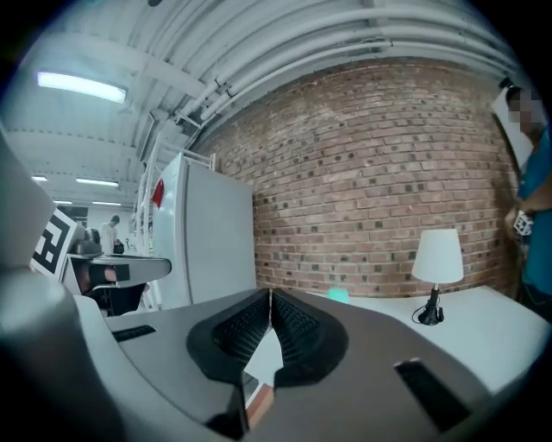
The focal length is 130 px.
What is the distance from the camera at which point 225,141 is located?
1.275 meters

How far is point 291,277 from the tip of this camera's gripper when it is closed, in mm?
797

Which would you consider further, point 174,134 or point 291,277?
point 174,134

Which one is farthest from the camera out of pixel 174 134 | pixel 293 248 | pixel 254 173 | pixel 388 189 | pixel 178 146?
pixel 178 146

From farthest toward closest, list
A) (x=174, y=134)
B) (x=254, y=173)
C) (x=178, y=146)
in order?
1. (x=178, y=146)
2. (x=174, y=134)
3. (x=254, y=173)

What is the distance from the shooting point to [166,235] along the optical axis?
52.0 centimetres

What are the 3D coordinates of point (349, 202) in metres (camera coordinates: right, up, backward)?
(0.421, 0.122, -0.666)

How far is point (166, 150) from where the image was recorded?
2.780 feet

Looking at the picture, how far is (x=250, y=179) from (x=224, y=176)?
34.7 centimetres

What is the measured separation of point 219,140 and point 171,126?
760 mm

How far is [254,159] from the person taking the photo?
103.0cm

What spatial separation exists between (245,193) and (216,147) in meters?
0.989

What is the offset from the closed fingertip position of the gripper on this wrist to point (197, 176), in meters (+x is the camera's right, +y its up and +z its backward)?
(-0.372, 0.290, -0.466)

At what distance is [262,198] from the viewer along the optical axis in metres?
0.974

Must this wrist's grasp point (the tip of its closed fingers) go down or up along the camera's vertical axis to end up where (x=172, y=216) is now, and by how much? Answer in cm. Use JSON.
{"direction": "up", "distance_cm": 8.8}

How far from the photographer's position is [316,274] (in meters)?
0.747

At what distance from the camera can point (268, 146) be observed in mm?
961

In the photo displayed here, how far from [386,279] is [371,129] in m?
0.867

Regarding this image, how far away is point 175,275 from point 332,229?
0.823 metres

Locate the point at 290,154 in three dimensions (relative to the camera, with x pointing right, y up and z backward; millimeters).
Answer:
(113, 494, -861)

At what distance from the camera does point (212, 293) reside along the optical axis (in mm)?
590

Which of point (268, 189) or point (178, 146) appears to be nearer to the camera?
point (268, 189)

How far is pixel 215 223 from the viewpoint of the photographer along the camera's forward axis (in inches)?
25.68

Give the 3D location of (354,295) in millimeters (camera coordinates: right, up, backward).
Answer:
(455, -408, -624)

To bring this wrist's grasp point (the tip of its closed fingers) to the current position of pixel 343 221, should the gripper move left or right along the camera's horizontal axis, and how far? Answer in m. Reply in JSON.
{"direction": "right", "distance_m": 0.396}

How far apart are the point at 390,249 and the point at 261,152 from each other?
111.3 centimetres
